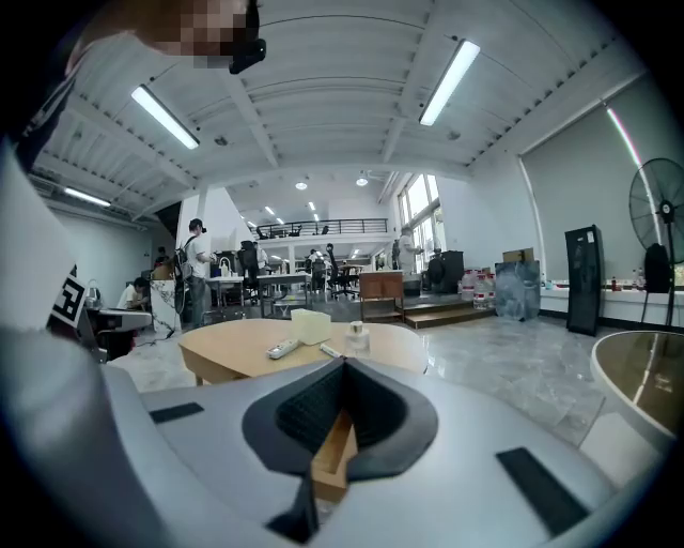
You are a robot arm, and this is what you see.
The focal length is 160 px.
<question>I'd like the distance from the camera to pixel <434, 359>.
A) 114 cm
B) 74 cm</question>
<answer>A</answer>
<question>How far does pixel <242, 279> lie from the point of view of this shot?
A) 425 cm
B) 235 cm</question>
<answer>B</answer>
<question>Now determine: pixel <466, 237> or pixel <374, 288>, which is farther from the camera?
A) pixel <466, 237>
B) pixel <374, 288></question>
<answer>A</answer>
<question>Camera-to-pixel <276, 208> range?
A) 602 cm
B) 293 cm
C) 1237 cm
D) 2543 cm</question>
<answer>A</answer>
